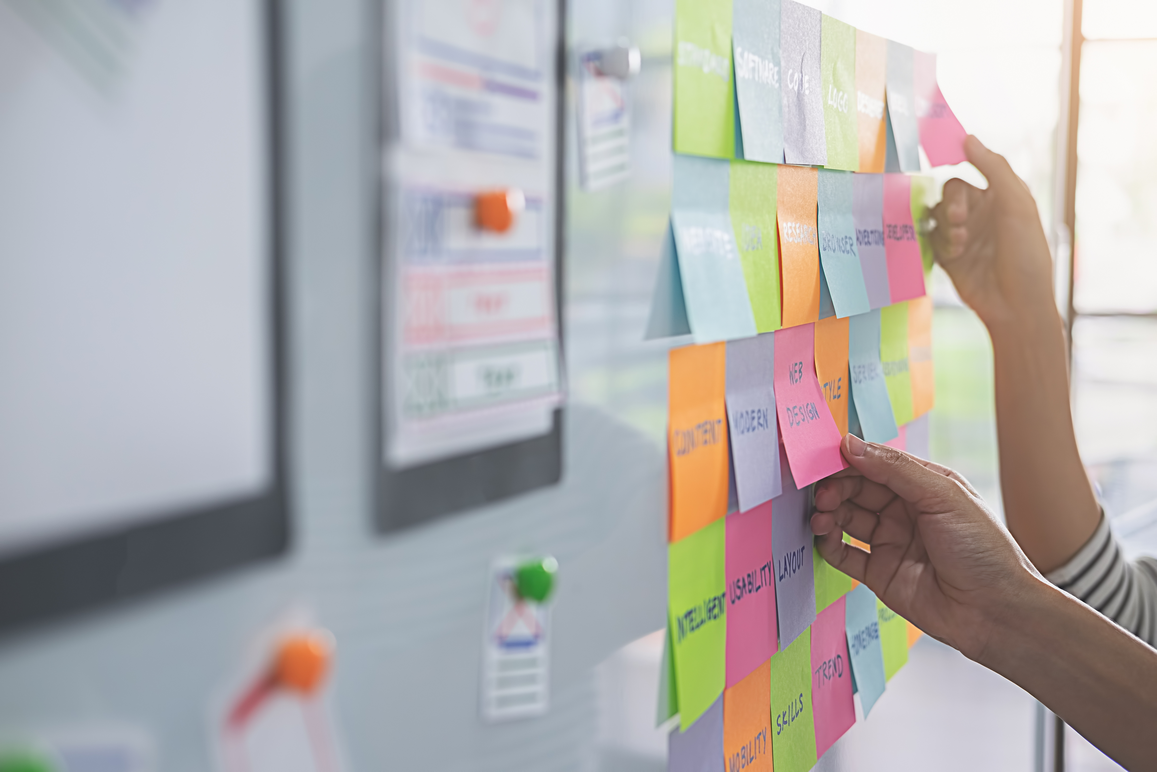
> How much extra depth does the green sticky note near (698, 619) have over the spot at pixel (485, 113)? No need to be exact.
about 5 inches
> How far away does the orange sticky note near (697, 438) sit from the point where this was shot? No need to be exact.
about 19 inches
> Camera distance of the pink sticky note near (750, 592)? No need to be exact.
about 21 inches
